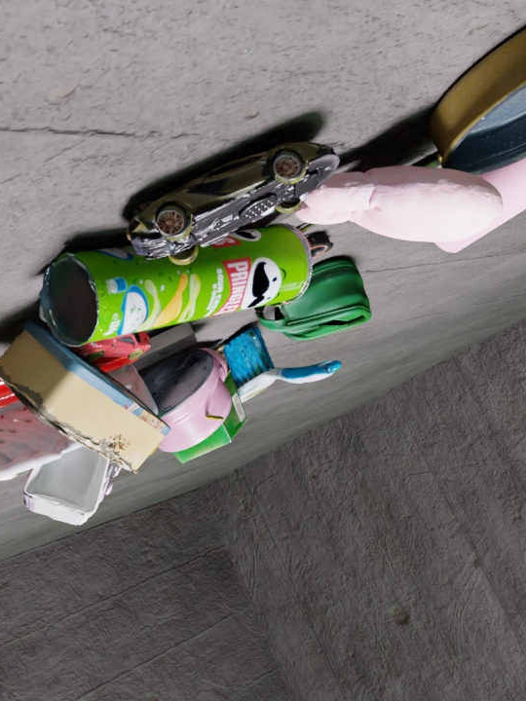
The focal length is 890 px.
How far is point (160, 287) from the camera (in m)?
0.683
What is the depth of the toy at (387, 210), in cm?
73.3
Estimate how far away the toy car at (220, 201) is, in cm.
63.3
